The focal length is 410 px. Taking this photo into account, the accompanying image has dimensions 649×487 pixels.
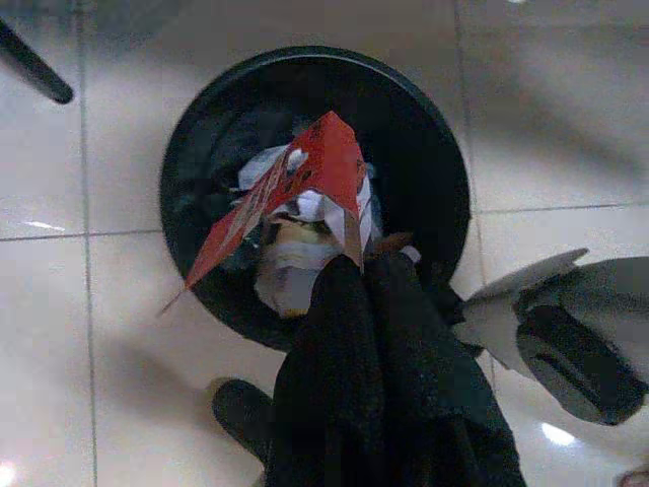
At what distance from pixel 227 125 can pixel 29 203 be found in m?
0.325

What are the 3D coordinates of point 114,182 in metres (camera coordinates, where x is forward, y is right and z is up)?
(0.544, -0.286, 0.080)

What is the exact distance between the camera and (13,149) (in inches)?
20.47

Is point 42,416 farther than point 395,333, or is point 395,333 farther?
point 42,416

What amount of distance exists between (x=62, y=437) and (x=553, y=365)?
0.580 metres

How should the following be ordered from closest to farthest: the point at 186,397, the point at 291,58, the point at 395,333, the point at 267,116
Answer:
1. the point at 395,333
2. the point at 291,58
3. the point at 267,116
4. the point at 186,397

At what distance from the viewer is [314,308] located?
77mm

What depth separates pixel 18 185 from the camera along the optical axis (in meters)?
0.521

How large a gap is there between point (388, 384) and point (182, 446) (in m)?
0.598

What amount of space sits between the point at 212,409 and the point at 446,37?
652mm

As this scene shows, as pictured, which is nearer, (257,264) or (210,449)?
(257,264)

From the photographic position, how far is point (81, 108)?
53.7 cm

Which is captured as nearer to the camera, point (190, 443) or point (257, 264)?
point (257, 264)

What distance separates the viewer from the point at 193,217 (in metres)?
0.382

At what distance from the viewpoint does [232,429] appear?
0.533 metres

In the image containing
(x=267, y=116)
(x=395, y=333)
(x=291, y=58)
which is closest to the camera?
(x=395, y=333)

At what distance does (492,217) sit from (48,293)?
643 millimetres

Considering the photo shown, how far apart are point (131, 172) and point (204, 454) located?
1.303 feet

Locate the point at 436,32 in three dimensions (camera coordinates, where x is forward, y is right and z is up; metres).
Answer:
(0.631, 0.166, 0.323)

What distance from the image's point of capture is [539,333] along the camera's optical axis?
26.6cm

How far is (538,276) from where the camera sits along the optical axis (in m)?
0.316

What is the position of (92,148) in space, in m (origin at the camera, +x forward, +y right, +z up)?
(0.539, -0.313, 0.124)

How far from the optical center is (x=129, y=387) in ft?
1.786
